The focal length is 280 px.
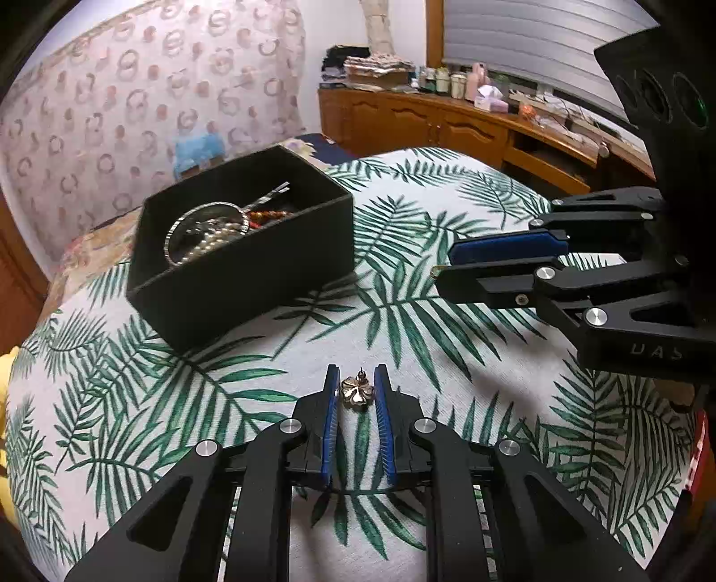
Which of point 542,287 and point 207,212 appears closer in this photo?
point 542,287

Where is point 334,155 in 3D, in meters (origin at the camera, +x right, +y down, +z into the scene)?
(-0.101, -0.662, 1.090)

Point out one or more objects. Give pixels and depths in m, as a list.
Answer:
- gold flower-shaped earring (357, 392): 0.126 m
- open black box (251, 269): 0.132 m
- wooden sideboard (448, 126): 1.071 m
- leaf-print cloth (448, 358): 0.140 m

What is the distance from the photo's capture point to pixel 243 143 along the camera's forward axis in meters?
1.61

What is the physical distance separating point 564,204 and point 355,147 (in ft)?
6.33

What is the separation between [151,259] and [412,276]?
0.18m

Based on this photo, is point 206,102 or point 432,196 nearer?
point 432,196

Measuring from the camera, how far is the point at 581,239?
0.327ft

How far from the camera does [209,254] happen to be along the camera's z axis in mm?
112

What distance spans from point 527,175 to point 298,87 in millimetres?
1701

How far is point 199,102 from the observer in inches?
48.72

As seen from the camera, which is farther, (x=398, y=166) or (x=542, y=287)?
(x=398, y=166)

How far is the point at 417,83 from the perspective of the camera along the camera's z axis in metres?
1.26

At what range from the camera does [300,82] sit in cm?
153.1

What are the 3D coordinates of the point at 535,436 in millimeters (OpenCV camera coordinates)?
(92, 68, 108)

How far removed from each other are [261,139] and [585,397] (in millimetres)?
2164

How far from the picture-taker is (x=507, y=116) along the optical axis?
0.89 meters

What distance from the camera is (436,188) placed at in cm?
26.0
